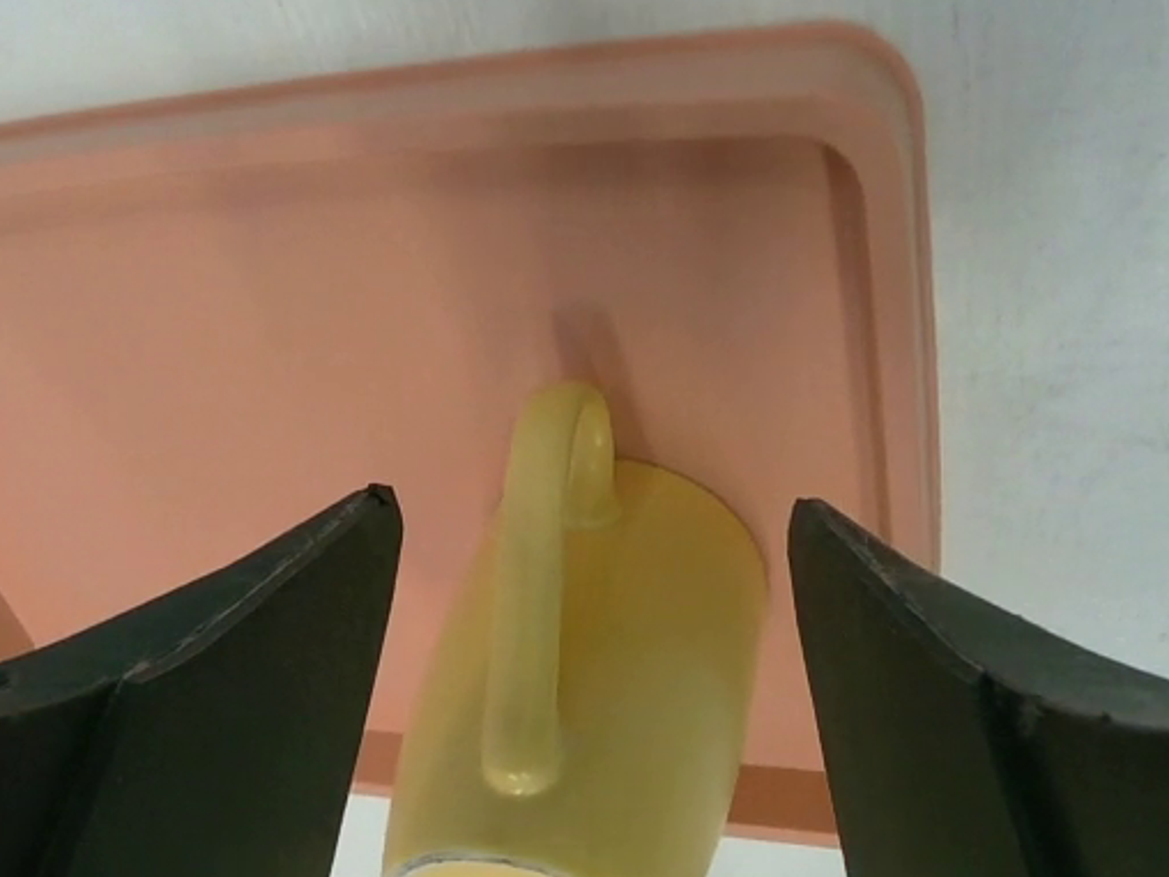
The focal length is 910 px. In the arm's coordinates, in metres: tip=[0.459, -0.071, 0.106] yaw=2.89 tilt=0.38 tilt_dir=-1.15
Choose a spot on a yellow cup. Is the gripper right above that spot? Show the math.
Yellow cup: pixel (569, 758)
Spot straight below the gripper: (681, 310)
Error right in the image ≈ -0.002 m
Error up in the image ≈ -0.052 m
Image right, in the arm's axes = (cos(yaw), sin(yaw)) = (cos(2.89), sin(2.89)) = (-0.969, 0.249)
Image up, in the arm's axes = (-sin(yaw), cos(yaw)) = (-0.249, -0.969)
Move = error right × image right + error up × image up = -0.002 × (-0.969, 0.249) + (-0.052) × (-0.249, -0.969) = (0.015, 0.050) m
Target = tip + move = (0.459, -0.071) + (0.015, 0.050) = (0.474, -0.021) m
Length of the move = √(0.015² + 0.050²) = 0.052 m
Lined up (within 0.02 m)? 0.052 ≥ 0.02, so no
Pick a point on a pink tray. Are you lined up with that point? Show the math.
Pink tray: pixel (180, 321)
Spot straight below the gripper: (681, 310)
Error right in the image ≈ -0.139 m
Error up in the image ≈ -0.019 m
Image right, in the arm's axes = (cos(yaw), sin(yaw)) = (cos(2.89), sin(2.89)) = (-0.969, 0.249)
Image up, in the arm's axes = (-sin(yaw), cos(yaw)) = (-0.249, -0.969)
Move = error right × image right + error up × image up = -0.139 × (-0.969, 0.249) + (-0.019) × (-0.249, -0.969) = (0.139, -0.016) m
Target = tip + move = (0.459, -0.071) + (0.139, -0.016) = (0.598, -0.087) m
Length of the move = √(0.139² + (-0.016)²) = 0.140 m
Lined up (within 0.02 m)? 0.140 ≥ 0.02, so no
